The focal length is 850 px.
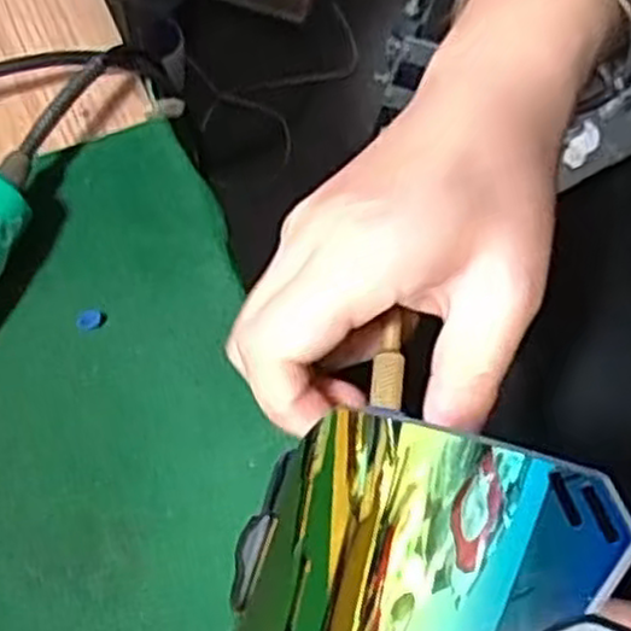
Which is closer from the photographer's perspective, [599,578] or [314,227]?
[599,578]

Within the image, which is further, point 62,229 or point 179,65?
point 179,65

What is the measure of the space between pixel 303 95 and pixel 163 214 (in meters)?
1.12

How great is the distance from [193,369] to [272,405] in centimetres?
5.4

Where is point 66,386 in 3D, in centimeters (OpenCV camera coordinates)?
(-8.3, 2.3, 27.7)

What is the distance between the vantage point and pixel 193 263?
307 millimetres

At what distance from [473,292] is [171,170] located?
126mm

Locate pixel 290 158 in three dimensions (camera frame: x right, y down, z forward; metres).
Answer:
(-0.047, -0.227, 1.367)

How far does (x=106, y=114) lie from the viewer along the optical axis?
1.102ft

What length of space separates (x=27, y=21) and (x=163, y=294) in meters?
0.14

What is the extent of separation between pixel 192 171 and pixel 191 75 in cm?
102.7

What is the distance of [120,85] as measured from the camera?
34.3 cm

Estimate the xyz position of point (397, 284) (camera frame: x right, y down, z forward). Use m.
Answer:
(0.020, -0.007, 0.239)

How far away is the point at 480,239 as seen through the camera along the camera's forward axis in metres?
0.25

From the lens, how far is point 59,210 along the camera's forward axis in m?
0.31

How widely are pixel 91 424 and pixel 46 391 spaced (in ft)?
0.06

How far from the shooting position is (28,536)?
0.817ft

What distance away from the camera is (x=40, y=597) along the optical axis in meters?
0.24

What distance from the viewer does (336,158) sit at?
1.42 meters

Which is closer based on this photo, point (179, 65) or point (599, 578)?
point (599, 578)

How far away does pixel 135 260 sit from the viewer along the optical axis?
0.30m

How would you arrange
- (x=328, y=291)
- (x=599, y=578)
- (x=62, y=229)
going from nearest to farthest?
(x=599, y=578) < (x=328, y=291) < (x=62, y=229)

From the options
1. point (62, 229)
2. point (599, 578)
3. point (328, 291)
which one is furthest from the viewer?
point (62, 229)
